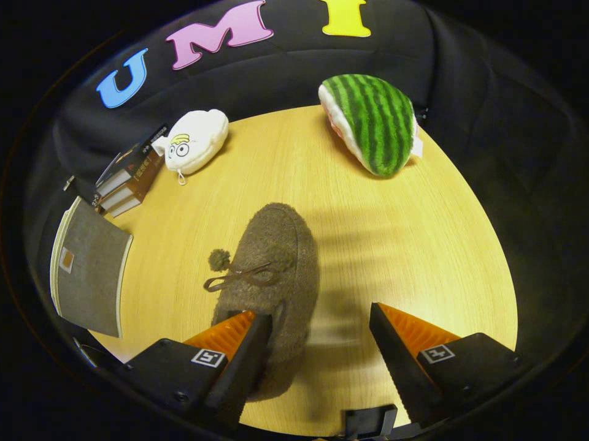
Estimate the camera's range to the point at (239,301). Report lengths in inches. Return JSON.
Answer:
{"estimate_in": 6}
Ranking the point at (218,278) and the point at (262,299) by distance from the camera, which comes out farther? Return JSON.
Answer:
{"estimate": "point at (218,278)"}
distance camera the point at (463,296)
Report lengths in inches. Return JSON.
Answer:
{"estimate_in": 6}
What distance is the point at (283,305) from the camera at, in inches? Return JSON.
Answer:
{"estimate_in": 6}
